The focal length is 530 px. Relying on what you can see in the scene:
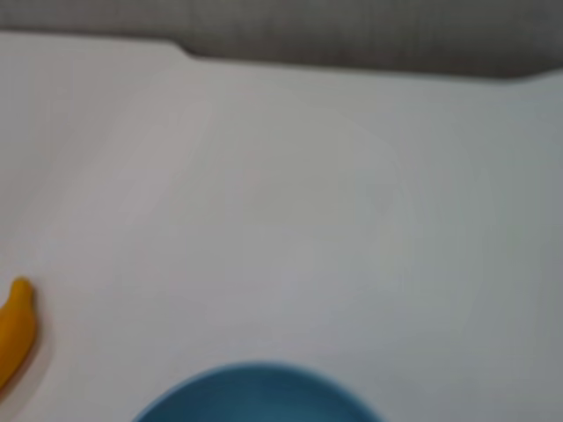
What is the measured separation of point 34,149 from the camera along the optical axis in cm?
51.8

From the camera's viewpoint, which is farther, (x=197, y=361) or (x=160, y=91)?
(x=160, y=91)

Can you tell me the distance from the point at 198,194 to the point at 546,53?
1.020 ft

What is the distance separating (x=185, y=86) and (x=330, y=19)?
159 millimetres

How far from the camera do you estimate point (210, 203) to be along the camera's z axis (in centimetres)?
42.4

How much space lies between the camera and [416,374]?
0.300 m

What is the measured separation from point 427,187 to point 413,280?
8.2 cm

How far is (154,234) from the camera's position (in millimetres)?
414

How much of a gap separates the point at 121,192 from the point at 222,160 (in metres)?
0.089

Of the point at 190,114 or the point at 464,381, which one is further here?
the point at 190,114

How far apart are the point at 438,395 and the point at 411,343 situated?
0.108 ft

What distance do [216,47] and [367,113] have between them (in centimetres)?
21.2

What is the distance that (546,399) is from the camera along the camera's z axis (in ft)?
0.912

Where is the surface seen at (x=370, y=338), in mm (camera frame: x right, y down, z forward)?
(50, 76, 320)

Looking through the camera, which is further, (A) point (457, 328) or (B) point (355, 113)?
(B) point (355, 113)

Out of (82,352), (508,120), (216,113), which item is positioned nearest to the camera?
(82,352)

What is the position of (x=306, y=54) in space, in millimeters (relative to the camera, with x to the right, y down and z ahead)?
(19, -160, 539)

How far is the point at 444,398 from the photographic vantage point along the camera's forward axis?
0.946ft

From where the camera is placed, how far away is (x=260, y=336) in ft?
1.101

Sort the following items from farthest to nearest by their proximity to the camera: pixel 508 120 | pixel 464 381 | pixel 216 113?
1. pixel 216 113
2. pixel 508 120
3. pixel 464 381

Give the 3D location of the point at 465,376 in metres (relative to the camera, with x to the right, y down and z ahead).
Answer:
(0.098, 0.090, 0.294)

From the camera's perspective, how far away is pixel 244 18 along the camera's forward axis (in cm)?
53.1

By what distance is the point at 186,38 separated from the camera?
587 millimetres
